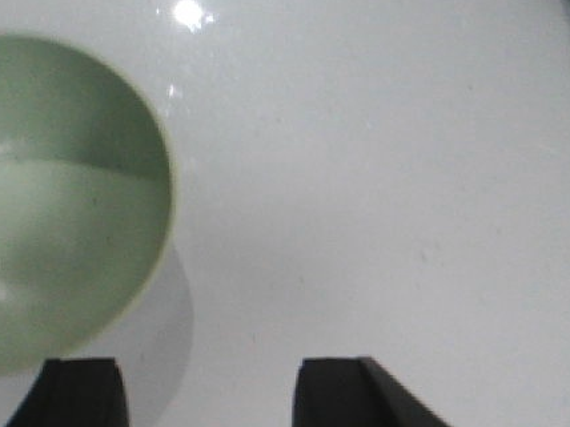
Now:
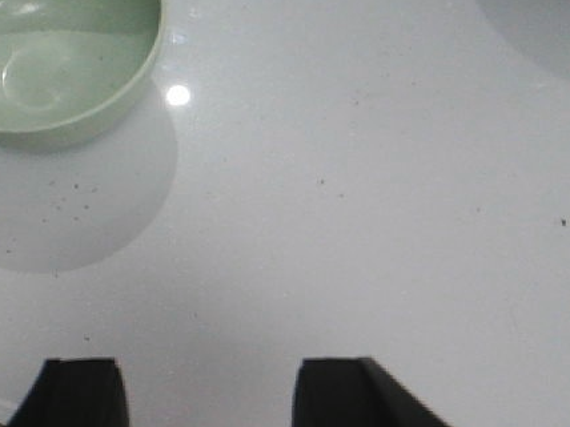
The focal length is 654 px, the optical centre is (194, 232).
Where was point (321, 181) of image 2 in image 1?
hidden
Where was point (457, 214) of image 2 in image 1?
[553, 422]
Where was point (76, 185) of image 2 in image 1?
hidden
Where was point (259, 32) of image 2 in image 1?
[297, 157]
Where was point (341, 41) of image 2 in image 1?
[405, 169]
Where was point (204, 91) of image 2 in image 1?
[228, 244]
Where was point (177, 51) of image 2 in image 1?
[192, 187]
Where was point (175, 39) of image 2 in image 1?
[189, 169]
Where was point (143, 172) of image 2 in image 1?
[152, 362]
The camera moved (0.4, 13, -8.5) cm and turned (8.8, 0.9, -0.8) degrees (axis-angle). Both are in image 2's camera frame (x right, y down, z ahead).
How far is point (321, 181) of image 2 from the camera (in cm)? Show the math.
In image 1: hidden, so can't triangulate
Depth by eye ≈ 35.0 cm
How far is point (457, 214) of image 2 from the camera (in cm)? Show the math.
In image 1: (553, 422)
Lens distortion: small
Without the rotation = (553, 422) rotated by (-8.8, -0.9, 0.8) degrees = (557, 540)
Parallax in y = 540 - 214 = 326 px
Pixels from centre = 540 - 232 = 308 px
Depth = (focal length · move down - pixels from centre · move ahead) / parallax = (654 · 13 - 308 · (-8.5)) / 326 = (8502 - (-2618)) / 326 = 11120 / 326 = 34.1 cm
